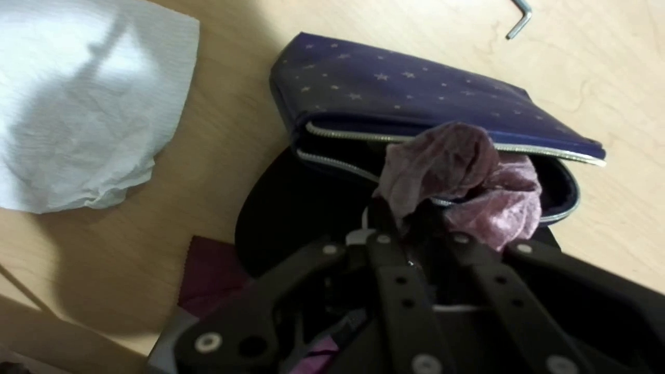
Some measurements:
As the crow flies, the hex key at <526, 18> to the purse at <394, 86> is 13.3 centimeters.
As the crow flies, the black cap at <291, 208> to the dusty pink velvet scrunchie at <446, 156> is 15.3 centimeters.
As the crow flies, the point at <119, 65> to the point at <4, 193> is 14.1 centimeters.
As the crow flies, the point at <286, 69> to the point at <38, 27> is 17.1 centimeters.
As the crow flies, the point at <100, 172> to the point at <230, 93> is 11.4 centimeters.
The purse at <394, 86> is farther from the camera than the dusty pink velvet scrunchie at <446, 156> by 5.3 centimeters.
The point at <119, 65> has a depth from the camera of 25.8 centimeters.
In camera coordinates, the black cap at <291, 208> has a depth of 27.7 centimeters.
